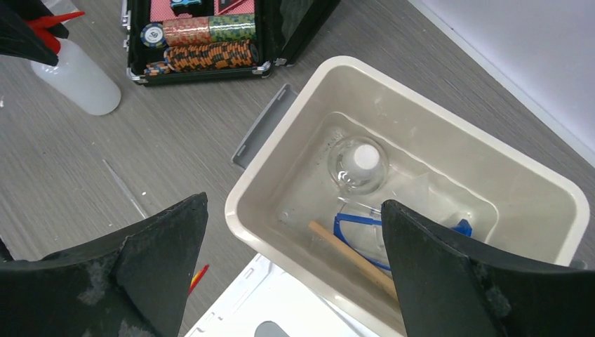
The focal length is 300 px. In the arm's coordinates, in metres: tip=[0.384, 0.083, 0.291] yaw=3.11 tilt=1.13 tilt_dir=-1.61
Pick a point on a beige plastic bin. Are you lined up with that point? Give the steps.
Beige plastic bin: at (523, 206)
Spot straight below the gripper: (295, 230)
Error right in the picture ≈ 0.251 m
Error up in the picture ≈ 0.022 m
Picture right, in the arm's axes = (cos(yaw), sin(yaw)) = (cos(3.11), sin(3.11)) = (-1.000, 0.032)
Picture up, in the arm's axes = (-sin(yaw), cos(yaw)) = (-0.032, -1.000)
Move = error right × picture right + error up × picture up = 0.251 × (-1.000, 0.032) + 0.022 × (-0.032, -1.000) = (-0.252, -0.014) m
Target = tip + move = (0.384, 0.083) + (-0.252, -0.014) = (0.132, 0.069) m
Length of the move = √((-0.252)² + (-0.014)²) = 0.252 m
Lined up (within 0.02 m)? 0.252 ≥ 0.02, so no
